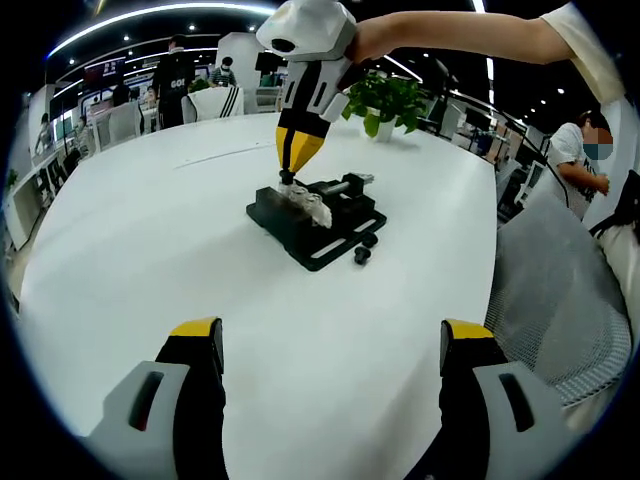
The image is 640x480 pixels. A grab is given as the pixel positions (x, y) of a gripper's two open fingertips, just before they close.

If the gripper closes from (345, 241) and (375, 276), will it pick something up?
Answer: Yes

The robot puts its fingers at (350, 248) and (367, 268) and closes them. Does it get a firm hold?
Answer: Yes

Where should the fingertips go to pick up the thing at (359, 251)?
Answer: [[338, 258], [380, 258]]

